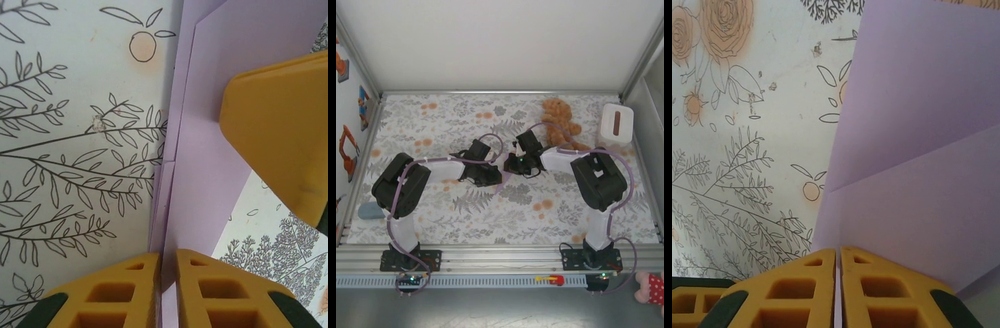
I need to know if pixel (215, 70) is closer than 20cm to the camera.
yes

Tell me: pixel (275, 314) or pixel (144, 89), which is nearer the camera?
pixel (275, 314)

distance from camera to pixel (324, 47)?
roughly 12.3cm

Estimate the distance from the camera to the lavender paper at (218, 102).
roughly 8.9cm

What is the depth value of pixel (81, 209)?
roughly 7.4cm

